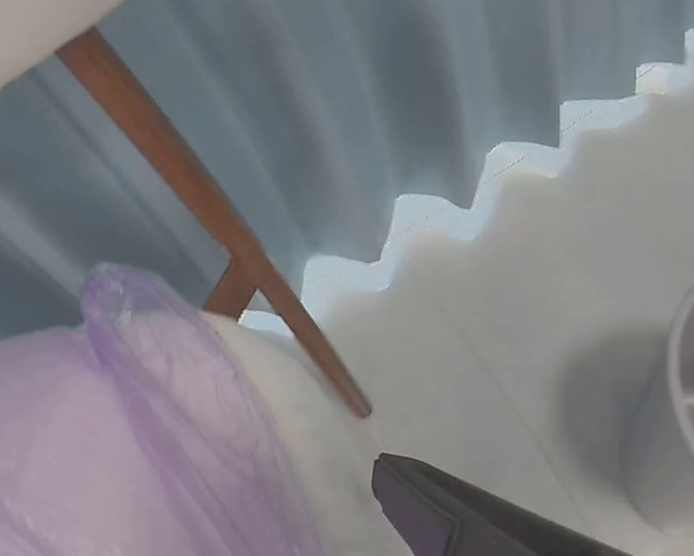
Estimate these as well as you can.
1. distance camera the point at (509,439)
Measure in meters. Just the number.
0.594
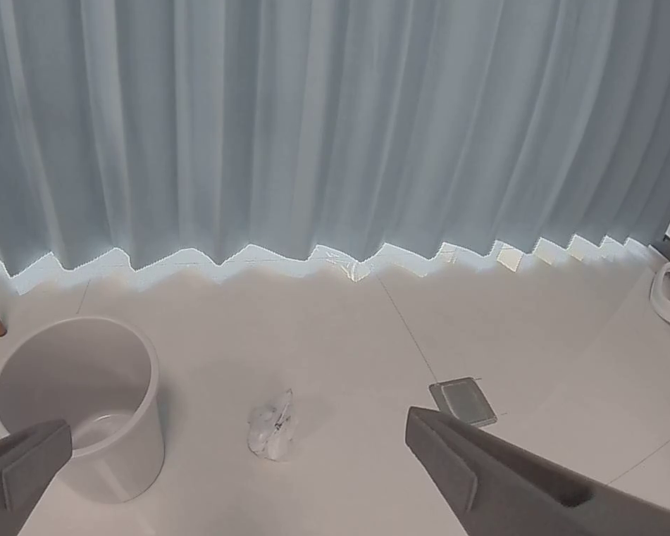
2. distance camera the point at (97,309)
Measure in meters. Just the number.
0.749
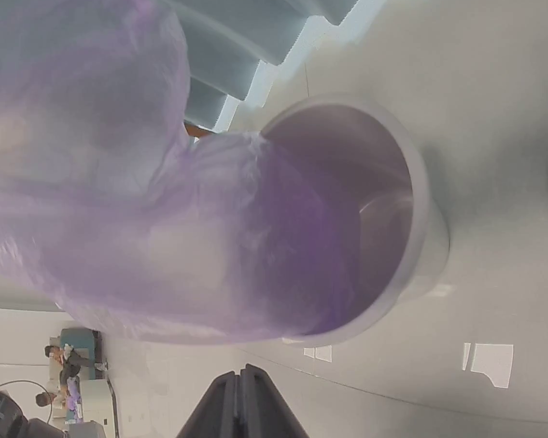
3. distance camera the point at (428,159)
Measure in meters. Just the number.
0.356
